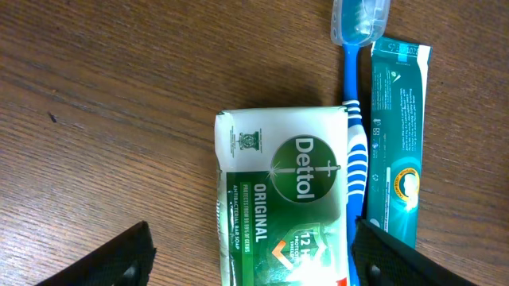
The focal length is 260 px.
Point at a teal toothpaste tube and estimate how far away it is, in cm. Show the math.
Pixel: (400, 58)
Edges: (370, 140), (422, 144)
Size in the image = sqrt((422 - 370)^2 + (144 - 140)^2) = 52 px
Real size: about 2.4 cm
Distance from the camera = focal length * real size / size in the image = 260 * 2.4 / 52 = 12.0 cm
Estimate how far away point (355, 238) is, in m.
0.093
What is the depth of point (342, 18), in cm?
11.7
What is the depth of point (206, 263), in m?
0.133
